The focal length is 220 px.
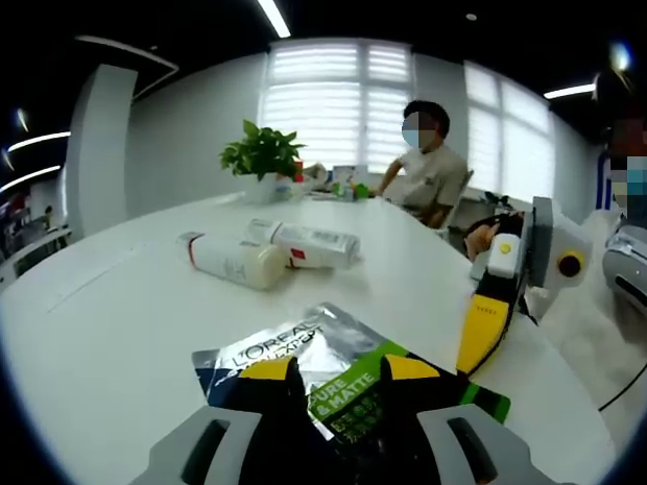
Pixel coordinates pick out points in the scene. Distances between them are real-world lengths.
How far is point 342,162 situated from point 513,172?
7.481 ft

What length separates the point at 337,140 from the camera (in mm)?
2203

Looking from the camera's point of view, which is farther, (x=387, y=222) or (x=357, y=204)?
(x=357, y=204)

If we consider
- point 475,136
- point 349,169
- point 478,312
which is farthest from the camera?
point 475,136

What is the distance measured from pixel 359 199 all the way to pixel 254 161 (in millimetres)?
522

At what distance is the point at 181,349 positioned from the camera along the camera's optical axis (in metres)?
0.12

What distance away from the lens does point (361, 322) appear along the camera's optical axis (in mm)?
152

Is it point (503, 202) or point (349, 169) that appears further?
point (503, 202)

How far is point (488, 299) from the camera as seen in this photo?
10.3 cm

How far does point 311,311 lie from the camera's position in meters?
0.17

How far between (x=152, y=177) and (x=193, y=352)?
10.801 ft

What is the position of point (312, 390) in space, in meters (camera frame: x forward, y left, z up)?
(0.096, 0.007, -0.076)

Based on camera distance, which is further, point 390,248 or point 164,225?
point 164,225

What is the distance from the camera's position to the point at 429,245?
1.197 feet

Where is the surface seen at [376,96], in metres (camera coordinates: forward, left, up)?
(2.027, -0.555, 1.639)

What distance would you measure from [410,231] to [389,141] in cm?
206.0

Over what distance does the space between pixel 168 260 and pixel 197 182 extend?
2511 millimetres

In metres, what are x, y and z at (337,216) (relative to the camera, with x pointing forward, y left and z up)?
(0.595, -0.038, 0.070)

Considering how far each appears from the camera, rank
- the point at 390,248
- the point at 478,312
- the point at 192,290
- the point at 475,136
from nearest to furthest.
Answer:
the point at 478,312, the point at 192,290, the point at 390,248, the point at 475,136

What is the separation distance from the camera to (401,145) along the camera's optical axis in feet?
7.03

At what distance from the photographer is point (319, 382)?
101 millimetres

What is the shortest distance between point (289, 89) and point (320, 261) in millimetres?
2597

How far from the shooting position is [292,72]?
2004mm
